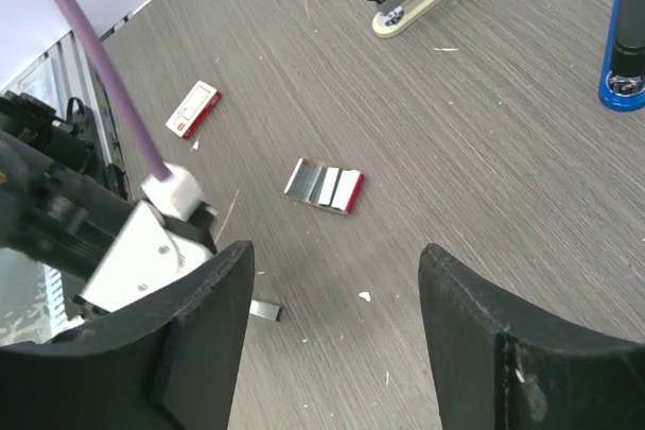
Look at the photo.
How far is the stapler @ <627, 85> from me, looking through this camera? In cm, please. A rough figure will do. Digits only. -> 33
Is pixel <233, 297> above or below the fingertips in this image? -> below
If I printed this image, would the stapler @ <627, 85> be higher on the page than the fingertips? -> yes
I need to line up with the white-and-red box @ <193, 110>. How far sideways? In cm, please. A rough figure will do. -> left: 17
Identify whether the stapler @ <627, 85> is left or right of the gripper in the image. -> right
